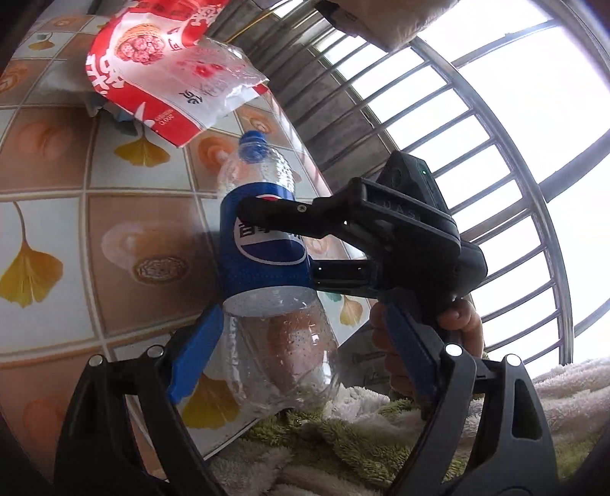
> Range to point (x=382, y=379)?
around 1045 millimetres
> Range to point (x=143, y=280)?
around 119 millimetres
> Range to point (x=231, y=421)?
around 113 millimetres
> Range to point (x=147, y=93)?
around 115 millimetres
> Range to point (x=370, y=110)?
around 974 millimetres
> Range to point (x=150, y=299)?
around 117 millimetres
